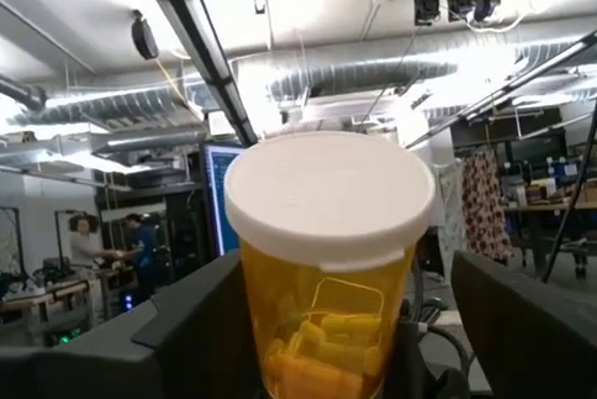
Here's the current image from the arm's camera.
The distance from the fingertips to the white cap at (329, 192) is 3.7 cm.
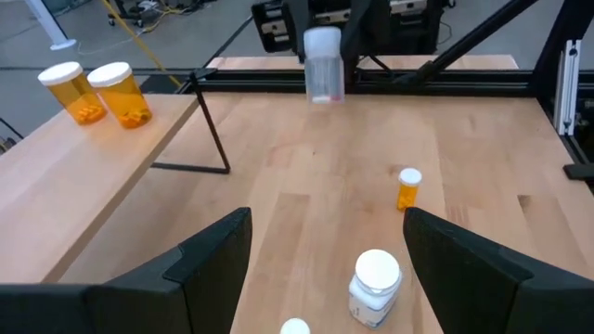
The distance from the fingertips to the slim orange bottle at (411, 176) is 28.9 cm.
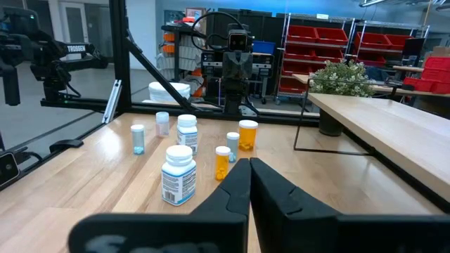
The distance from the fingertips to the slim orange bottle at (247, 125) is 42.7 cm.
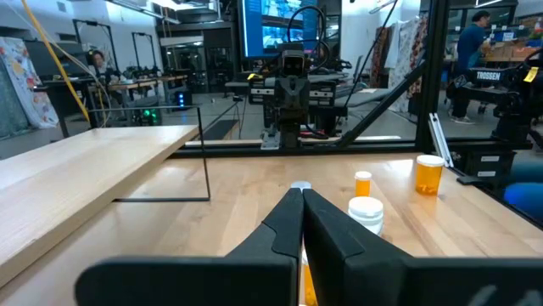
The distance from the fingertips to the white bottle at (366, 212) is 22.4 cm.
